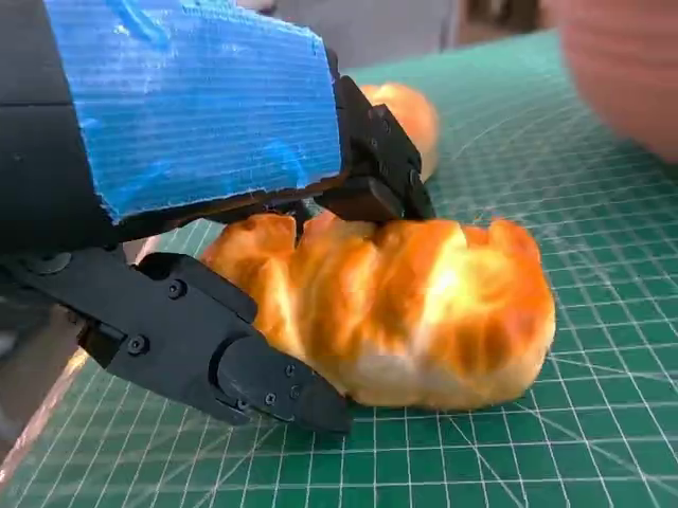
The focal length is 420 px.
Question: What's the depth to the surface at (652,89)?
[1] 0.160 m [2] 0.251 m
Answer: 1

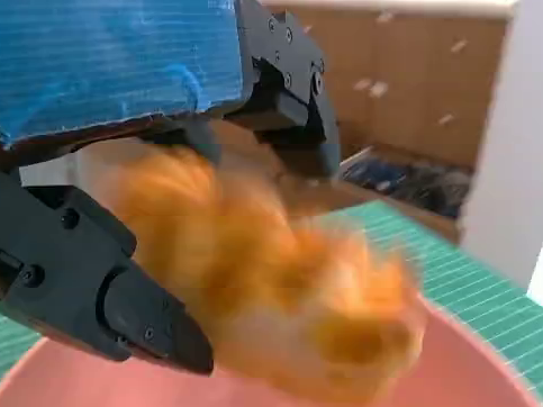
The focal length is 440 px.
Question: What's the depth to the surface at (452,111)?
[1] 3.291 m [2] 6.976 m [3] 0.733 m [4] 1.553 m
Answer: 4

